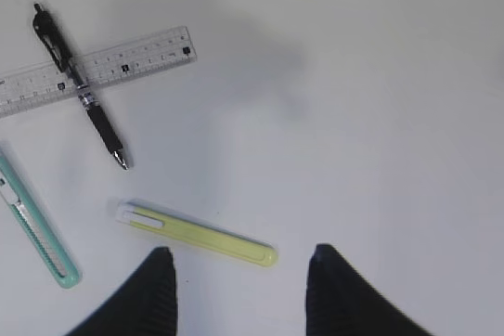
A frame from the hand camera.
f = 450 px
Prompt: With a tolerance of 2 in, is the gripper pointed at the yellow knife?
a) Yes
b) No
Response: b

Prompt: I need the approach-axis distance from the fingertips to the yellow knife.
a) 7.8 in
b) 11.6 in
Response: a

